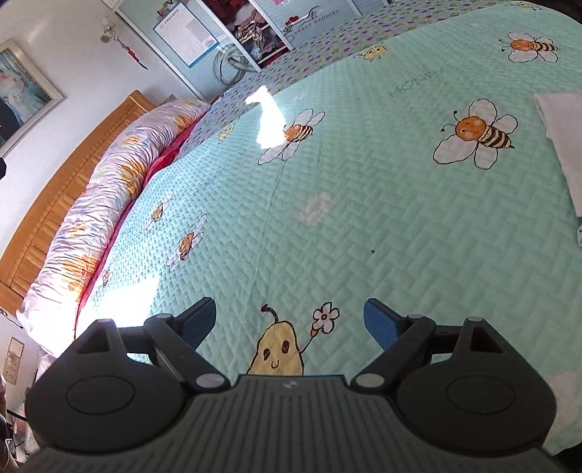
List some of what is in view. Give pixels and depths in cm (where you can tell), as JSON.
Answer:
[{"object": "rolled floral duvet", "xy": [106, 218], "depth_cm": 95.3}, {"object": "pale folded cloth", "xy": [561, 145]}, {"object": "mint bee-print quilt", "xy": [363, 218], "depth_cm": 29.1}]

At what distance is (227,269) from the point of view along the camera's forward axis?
1.252ft

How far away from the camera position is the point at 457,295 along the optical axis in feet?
0.60

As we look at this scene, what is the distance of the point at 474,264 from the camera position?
188 millimetres

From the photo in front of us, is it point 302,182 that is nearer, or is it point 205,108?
point 302,182

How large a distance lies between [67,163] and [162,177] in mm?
770

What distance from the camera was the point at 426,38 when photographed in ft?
1.57

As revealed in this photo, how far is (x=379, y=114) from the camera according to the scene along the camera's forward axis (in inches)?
15.48

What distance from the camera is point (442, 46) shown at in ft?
1.36

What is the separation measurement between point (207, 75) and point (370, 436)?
9.182ft

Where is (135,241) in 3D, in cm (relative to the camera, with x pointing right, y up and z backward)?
(-53.1, -1.0, -80.5)

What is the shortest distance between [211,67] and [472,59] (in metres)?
2.44

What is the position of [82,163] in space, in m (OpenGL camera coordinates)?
(-1.255, 0.446, -1.213)

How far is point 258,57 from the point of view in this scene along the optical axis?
2023 mm

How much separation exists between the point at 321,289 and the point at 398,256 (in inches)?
3.26

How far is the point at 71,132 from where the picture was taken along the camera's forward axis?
1.26 metres

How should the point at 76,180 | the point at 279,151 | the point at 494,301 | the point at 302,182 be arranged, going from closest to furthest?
the point at 494,301 < the point at 302,182 < the point at 279,151 < the point at 76,180

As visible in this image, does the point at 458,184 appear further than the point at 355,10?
No
